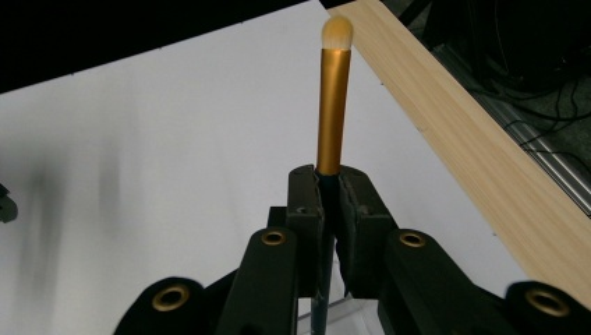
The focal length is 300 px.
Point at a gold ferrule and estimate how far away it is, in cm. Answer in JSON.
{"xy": [335, 60], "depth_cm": 8.0}
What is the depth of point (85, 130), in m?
0.366
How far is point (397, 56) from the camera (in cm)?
41.7
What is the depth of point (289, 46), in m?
0.408
